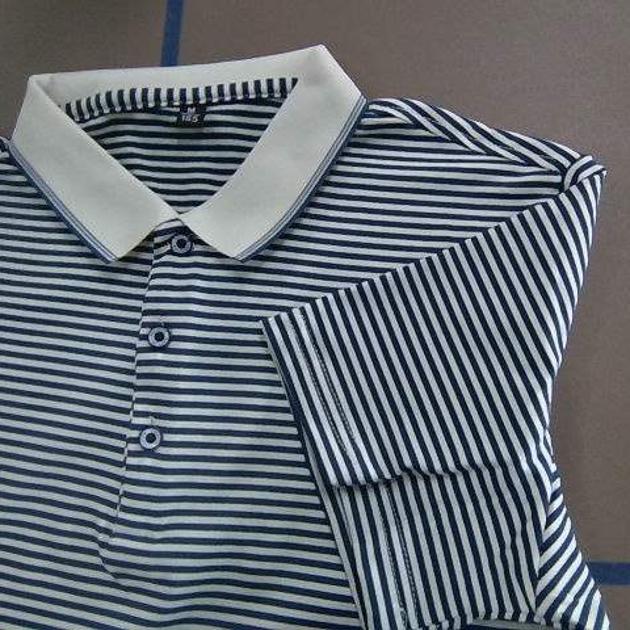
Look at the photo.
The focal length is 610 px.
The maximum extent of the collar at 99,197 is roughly 16.7 cm.
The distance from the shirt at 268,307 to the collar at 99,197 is 10.9 cm.
